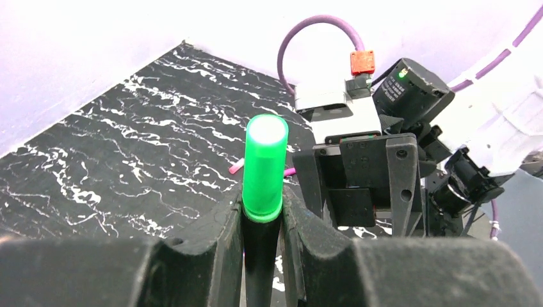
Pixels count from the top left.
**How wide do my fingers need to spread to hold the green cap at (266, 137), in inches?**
0.6 inches

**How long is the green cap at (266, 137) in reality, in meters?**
Somewhere around 0.042 meters.

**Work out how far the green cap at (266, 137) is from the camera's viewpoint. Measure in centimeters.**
It's 9.6 centimeters away.

